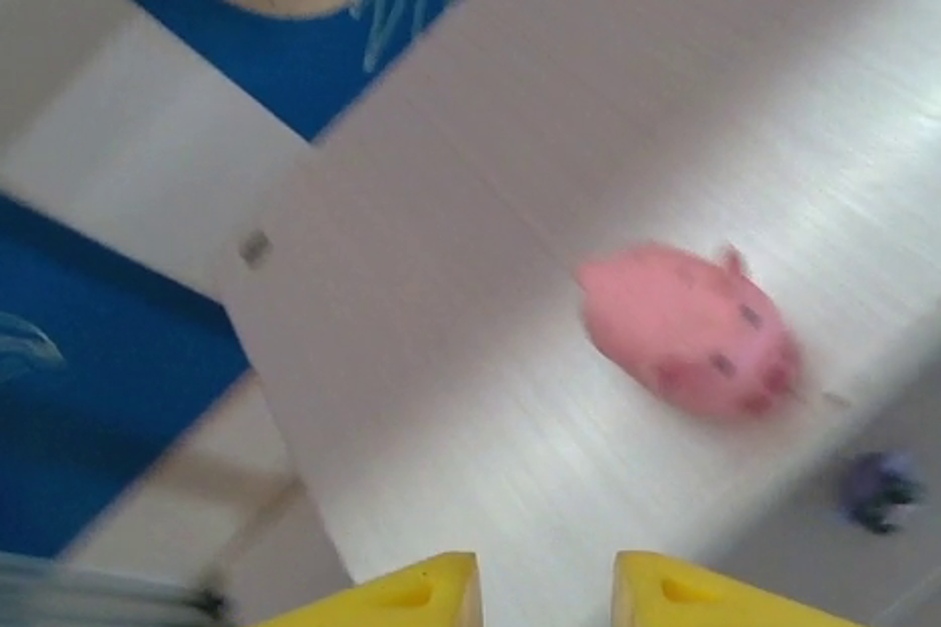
In the picture, if the pink pig slid a little to the left, would the sideways gap between the pink pig and the dark figurine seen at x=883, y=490 widen?
Yes.

Moving straight from the camera at a steady speed, which of the pink pig or the dark figurine would be reached sooner?
The pink pig.

Which of the dark figurine or the pink pig would a ball rolled straight from the camera at constant speed take longer to hit, if aimed at each in turn?
The dark figurine.

Poking the pink pig so it moves toward the image's vertical centre line: right or left side?
Right.

From the wrist camera's view, which side of the dark figurine faces toward the gripper: left or right?
Left.

